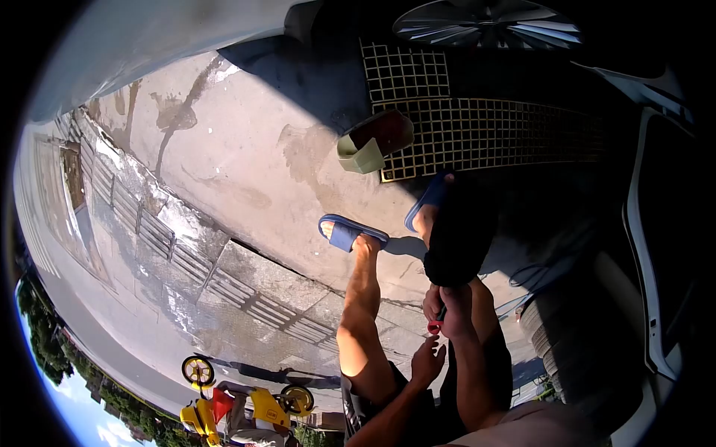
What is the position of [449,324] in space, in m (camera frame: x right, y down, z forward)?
(0.144, 0.152, 0.325)

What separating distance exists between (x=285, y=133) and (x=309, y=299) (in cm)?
88.7

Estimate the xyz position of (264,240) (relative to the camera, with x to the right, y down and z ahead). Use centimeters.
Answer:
(-42.8, 4.8, 96.9)

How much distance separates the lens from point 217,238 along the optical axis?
0.969 m

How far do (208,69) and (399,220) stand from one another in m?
0.906

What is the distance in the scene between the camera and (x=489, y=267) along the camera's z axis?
42.83 inches

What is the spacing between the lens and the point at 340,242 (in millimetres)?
849

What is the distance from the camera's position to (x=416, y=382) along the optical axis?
436 millimetres

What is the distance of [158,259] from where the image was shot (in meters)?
0.975

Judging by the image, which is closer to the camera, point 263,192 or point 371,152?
point 371,152

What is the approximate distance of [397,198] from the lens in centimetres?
81.6

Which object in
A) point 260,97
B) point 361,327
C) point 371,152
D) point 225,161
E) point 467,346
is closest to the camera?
point 467,346

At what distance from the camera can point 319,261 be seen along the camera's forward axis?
1.031 metres

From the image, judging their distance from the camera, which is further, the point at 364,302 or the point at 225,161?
the point at 225,161

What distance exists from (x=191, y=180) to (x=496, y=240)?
145.3 centimetres

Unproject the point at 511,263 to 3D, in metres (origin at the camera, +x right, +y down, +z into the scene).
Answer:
(0.877, 0.193, 1.095)

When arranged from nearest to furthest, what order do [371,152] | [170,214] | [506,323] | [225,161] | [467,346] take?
[467,346] < [371,152] < [225,161] < [170,214] < [506,323]

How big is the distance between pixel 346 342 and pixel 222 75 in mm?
883

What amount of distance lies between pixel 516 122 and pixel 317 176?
2.586 ft

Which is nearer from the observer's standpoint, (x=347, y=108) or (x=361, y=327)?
(x=361, y=327)

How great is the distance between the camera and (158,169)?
0.720m

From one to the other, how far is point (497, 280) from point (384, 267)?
0.710 m

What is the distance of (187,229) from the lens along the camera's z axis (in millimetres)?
911
